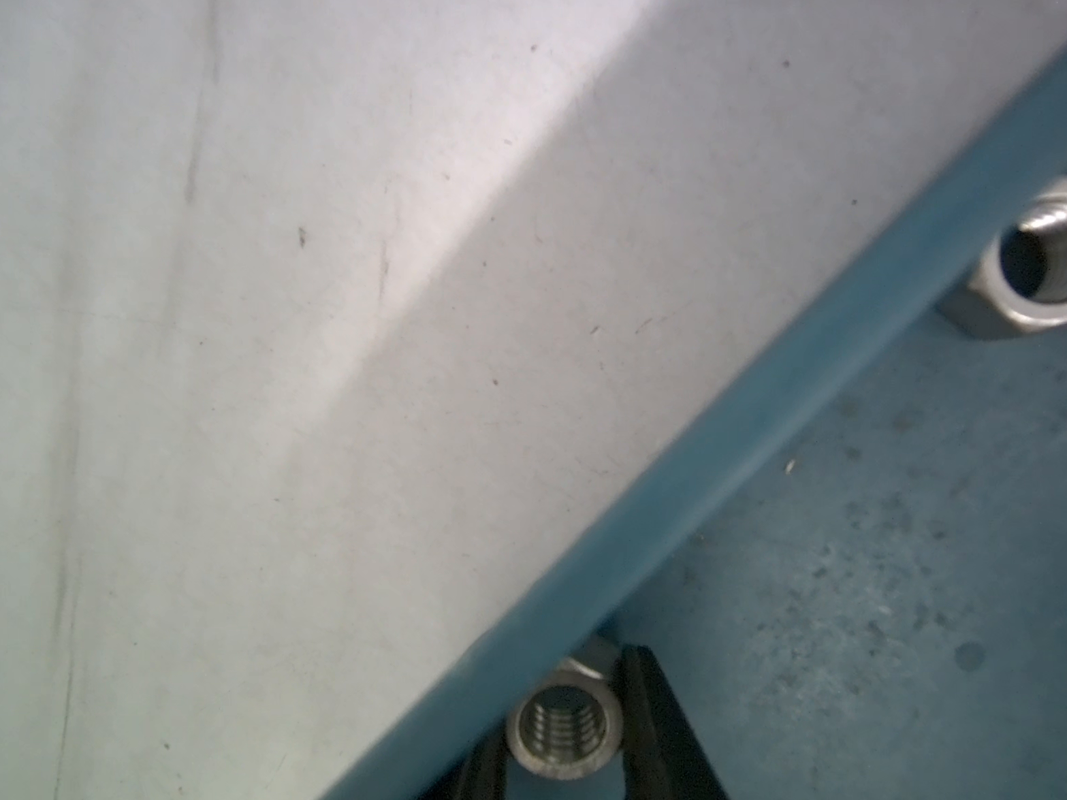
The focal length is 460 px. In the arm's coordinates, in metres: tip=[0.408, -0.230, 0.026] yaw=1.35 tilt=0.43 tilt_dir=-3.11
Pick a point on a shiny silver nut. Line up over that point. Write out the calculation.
Shiny silver nut: pixel (1050, 270)
Spot straight below the gripper: (547, 664)
Gap right in the picture: about 0.093 m
Gap up in the picture: about 0.074 m
Picture right, in the arm's axes = (cos(yaw), sin(yaw)) = (cos(1.35), sin(1.35)) = (0.219, 0.976)
Picture up, in the arm's axes = (-sin(yaw), cos(yaw)) = (-0.976, 0.219)
Move = gap right * picture right + gap up * picture up = 0.093 * (0.219, 0.976) + 0.074 * (-0.976, 0.219) = (-0.052, 0.107) m
New position = tip + move = (0.408, -0.230) + (-0.052, 0.107) = (0.356, -0.123) m
Distance to move = sqrt((-0.052)^2 + 0.107^2) = 0.119 m
Lined up to begin with (within 0.02 m)? 0.119 >= 0.02, so no
